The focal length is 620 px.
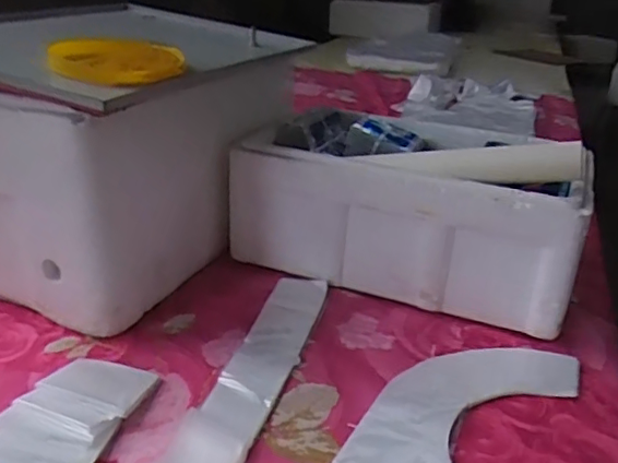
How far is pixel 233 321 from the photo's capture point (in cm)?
65.7

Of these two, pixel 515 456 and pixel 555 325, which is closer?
pixel 515 456

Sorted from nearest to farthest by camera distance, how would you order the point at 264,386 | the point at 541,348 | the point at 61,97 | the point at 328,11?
the point at 61,97, the point at 264,386, the point at 541,348, the point at 328,11

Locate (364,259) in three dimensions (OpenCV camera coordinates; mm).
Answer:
(61, 31, 688)

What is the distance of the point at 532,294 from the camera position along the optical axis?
2.083ft

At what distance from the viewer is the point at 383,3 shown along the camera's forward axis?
8.934 ft

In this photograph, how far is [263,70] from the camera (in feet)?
2.546

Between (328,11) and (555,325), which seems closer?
(555,325)

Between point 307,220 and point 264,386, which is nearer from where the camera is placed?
point 264,386

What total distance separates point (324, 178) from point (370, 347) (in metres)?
0.185

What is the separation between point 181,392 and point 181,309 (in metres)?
0.131

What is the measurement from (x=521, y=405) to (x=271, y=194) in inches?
13.09

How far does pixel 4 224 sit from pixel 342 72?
1.370 m

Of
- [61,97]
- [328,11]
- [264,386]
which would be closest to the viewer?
[61,97]

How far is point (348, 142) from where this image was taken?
79.0 cm

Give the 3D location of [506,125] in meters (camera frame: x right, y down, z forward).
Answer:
(0.476, -0.257, 1.501)

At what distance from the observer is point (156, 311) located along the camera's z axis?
664 millimetres

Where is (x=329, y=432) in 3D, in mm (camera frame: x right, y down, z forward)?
(17, 170, 523)

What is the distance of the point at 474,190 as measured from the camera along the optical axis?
632 millimetres

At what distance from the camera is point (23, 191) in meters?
0.568

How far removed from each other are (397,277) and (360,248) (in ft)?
0.171

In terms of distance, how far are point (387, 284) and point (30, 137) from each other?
0.390 meters

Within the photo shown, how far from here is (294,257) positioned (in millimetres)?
719
